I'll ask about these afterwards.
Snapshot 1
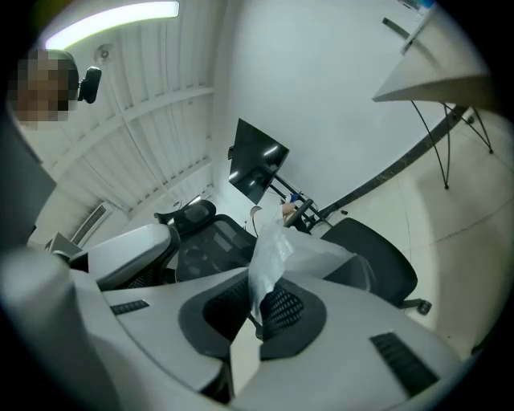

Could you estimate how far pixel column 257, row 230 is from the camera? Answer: 1.143 metres
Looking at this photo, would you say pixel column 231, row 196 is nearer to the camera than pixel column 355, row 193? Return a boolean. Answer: false
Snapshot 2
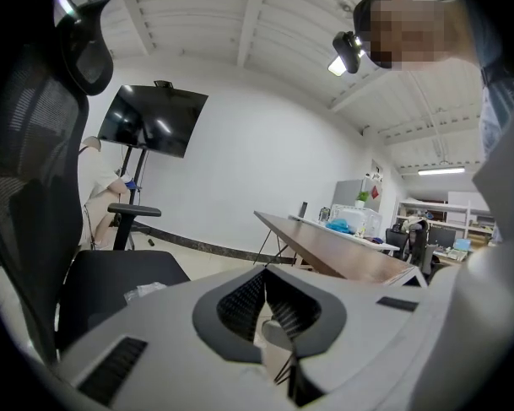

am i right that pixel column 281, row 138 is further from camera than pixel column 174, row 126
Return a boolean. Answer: true
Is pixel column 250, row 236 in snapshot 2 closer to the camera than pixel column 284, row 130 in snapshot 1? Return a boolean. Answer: false
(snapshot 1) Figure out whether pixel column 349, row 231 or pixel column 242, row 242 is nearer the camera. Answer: pixel column 349, row 231
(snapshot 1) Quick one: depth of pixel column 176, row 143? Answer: 1.861 metres
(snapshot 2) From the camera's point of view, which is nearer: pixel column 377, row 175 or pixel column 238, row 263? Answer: pixel column 238, row 263
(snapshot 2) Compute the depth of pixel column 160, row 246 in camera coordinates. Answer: 1.183 metres
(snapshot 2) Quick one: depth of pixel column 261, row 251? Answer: 1.611 metres
